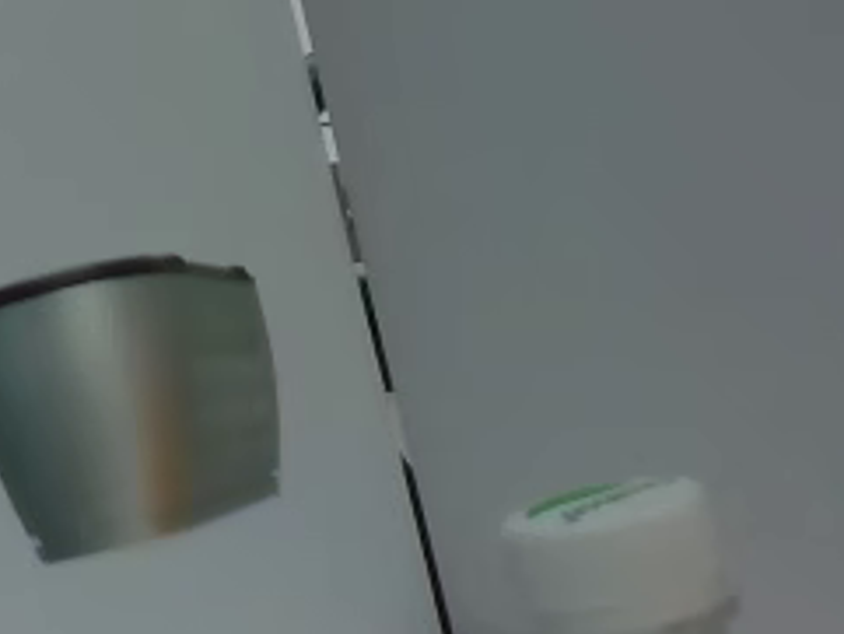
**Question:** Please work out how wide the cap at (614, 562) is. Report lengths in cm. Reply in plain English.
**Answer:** The cap at (614, 562) has a width of 3.0 centimetres.

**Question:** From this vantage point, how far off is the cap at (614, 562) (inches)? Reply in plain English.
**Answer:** From the viewpoint of this photo, the cap at (614, 562) is 12.4 inches away.

